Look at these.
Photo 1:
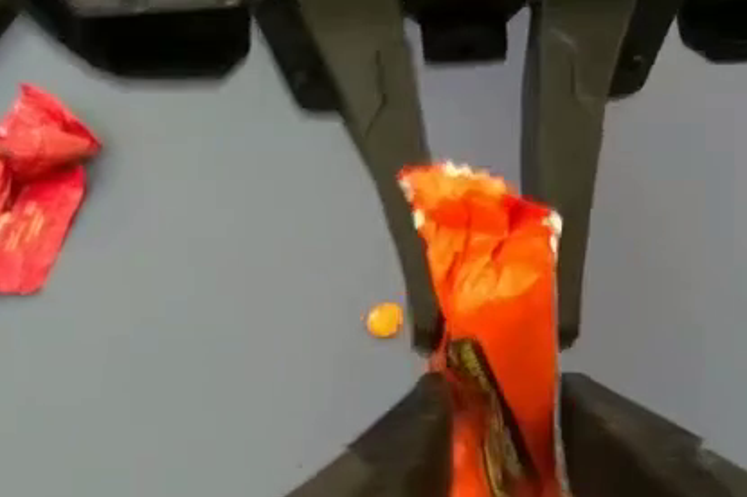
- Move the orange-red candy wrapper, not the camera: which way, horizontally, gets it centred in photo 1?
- left
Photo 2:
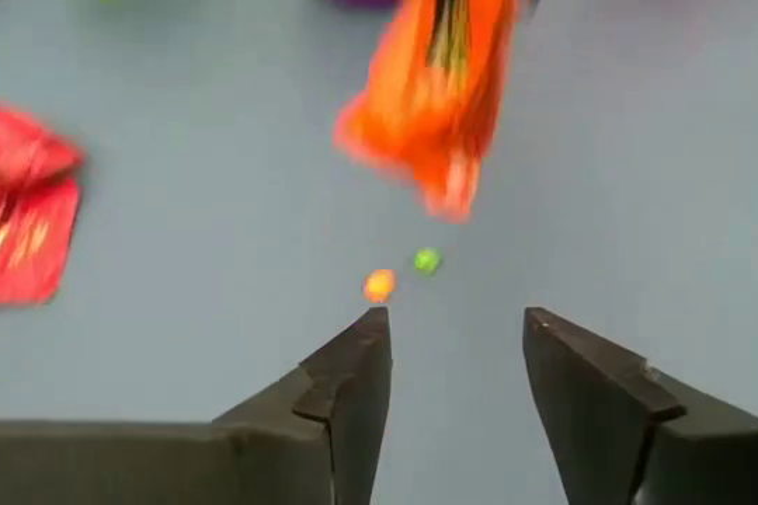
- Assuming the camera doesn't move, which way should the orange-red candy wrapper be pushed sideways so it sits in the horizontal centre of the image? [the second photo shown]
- right
